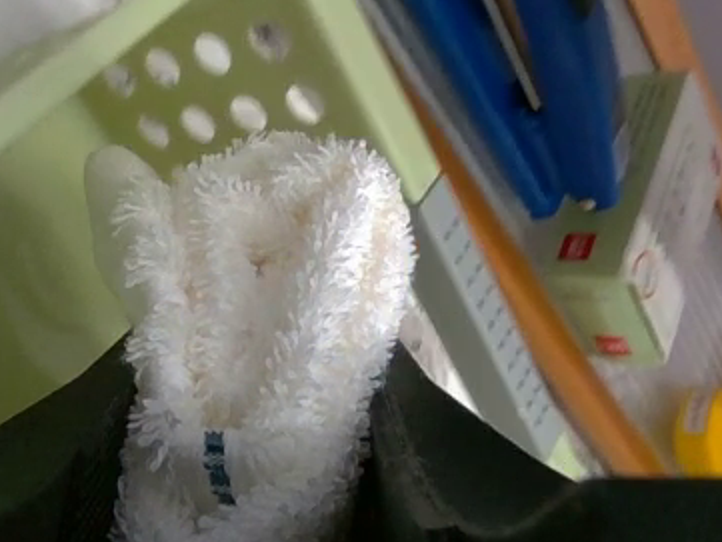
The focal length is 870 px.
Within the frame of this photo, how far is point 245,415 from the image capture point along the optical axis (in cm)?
10.8

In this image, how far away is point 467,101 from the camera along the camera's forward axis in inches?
11.56

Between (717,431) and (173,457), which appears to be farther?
(717,431)

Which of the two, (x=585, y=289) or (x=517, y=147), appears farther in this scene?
(x=585, y=289)

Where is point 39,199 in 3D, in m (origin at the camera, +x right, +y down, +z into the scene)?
(-0.075, -0.017, 0.197)

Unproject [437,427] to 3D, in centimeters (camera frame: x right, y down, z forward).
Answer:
(0.8, 1.6, 9.4)

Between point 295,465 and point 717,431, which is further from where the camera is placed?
point 717,431

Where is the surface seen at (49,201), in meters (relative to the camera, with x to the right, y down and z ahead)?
(-0.074, -0.017, 0.199)

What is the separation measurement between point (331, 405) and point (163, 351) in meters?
0.024

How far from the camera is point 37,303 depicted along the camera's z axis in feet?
0.651

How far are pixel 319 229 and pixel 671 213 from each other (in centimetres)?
25.3

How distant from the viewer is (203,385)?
0.112 m

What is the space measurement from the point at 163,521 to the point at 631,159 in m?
0.285

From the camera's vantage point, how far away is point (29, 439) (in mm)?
88

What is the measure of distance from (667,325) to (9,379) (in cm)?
24.9

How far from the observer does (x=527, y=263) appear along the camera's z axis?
322 millimetres

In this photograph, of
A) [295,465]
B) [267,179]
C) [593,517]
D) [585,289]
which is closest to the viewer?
[593,517]

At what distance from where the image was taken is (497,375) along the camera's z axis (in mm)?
216

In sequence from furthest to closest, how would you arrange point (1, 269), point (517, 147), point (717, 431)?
1. point (717, 431)
2. point (517, 147)
3. point (1, 269)

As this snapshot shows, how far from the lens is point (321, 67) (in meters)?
0.163

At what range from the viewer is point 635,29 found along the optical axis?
1.305ft

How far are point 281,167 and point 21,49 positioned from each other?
0.322 ft

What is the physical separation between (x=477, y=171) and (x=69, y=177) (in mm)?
156
